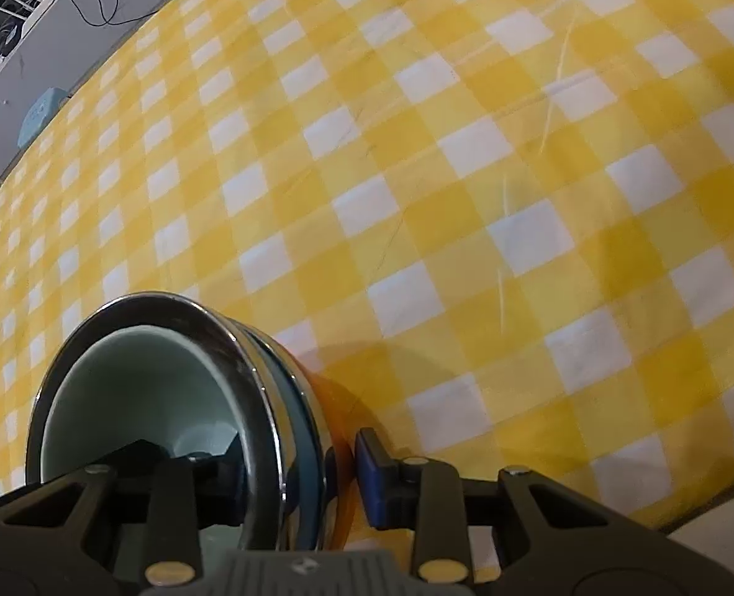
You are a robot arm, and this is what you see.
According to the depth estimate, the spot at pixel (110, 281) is 12 in from the camera.
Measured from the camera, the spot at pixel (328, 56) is 11 in away.
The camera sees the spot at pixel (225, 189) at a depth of 11 in.
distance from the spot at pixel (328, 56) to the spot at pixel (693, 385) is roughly 11 in
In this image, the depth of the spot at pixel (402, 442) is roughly 8 in.
